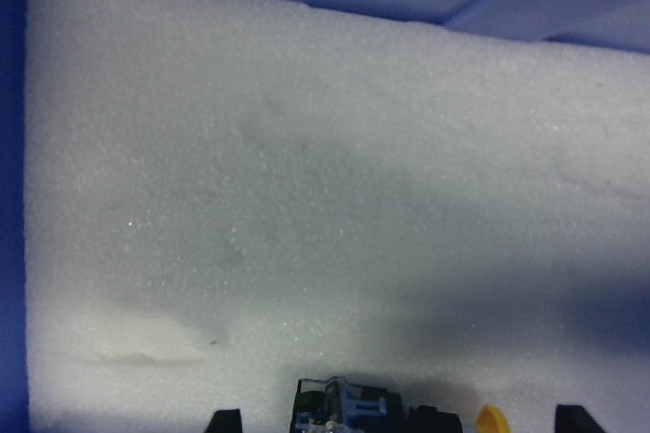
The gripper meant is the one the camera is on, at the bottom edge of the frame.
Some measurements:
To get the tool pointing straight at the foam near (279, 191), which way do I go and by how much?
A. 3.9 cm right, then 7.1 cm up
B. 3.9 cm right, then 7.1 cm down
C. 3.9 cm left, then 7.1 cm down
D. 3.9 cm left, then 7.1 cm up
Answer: D
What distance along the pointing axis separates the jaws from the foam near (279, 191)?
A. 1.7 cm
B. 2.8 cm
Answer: B
